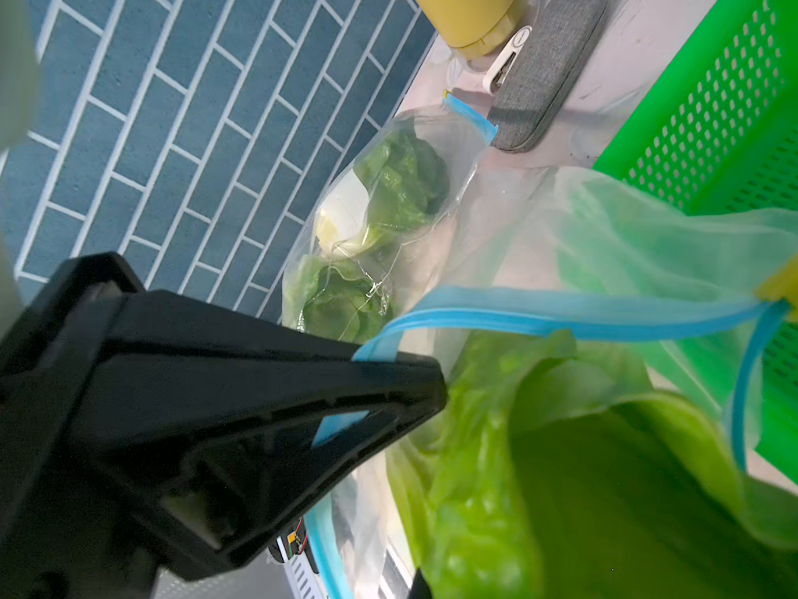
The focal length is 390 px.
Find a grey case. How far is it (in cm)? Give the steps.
Position in the image: (569, 24)
Endpoints: (520, 53), (574, 82)
Size in pixels = sqrt((574 - 520)^2 + (82 - 53)^2) = 61 px
Actual size ≈ 6.5 cm
Distance from the camera = focal length * actual size / size in pixels = 390 * 6.5 / 61 = 41.6 cm
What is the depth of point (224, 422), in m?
0.08
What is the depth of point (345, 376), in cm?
9.6
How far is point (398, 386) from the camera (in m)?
0.10
